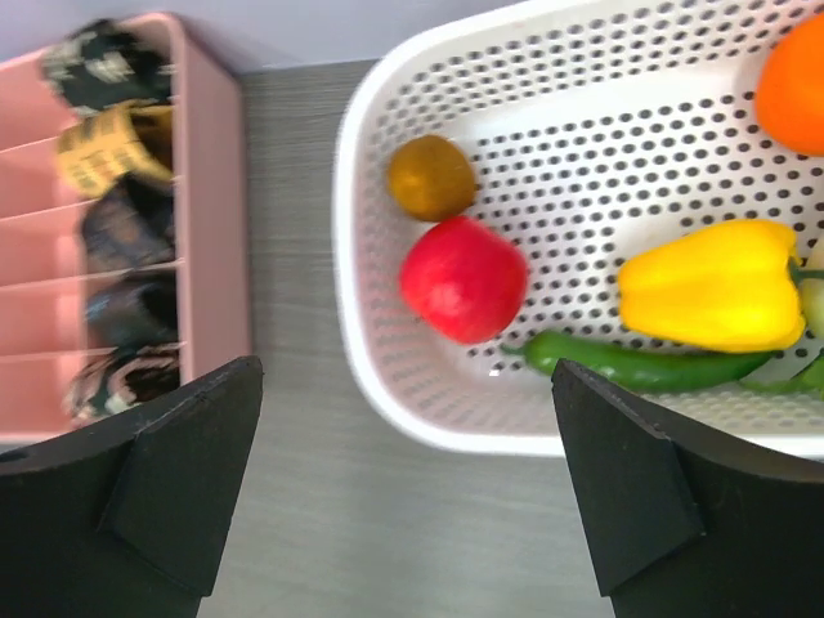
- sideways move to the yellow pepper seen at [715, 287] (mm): right by 154
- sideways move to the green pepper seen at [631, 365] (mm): right by 131
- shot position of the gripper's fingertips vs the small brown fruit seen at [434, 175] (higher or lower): lower
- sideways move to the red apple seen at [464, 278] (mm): right by 30
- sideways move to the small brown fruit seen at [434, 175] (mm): right by 14
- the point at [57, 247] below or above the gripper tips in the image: above
